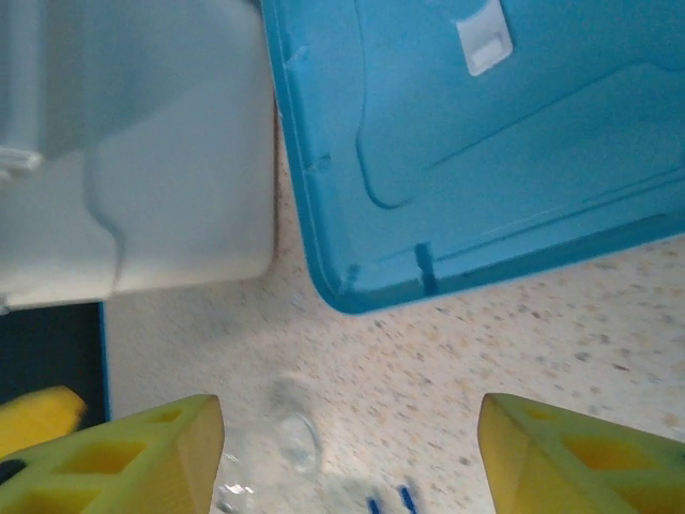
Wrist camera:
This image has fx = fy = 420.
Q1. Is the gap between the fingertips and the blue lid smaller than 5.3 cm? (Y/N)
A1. N

